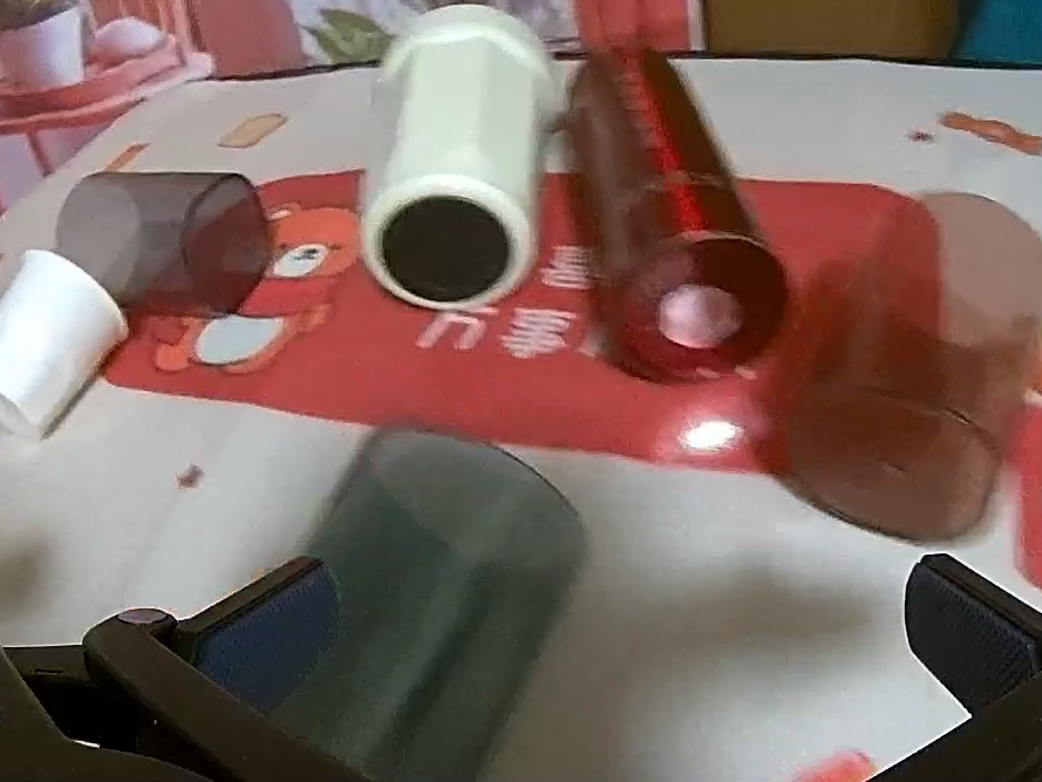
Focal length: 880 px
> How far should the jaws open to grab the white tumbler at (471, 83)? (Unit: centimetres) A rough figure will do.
7 cm wide.
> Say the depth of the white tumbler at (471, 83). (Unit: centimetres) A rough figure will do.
The white tumbler at (471, 83) sits about 35 cm away.
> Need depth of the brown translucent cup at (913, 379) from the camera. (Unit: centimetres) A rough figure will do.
That's 22 cm.
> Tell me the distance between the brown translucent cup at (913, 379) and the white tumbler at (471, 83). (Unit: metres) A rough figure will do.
It's about 0.23 m.
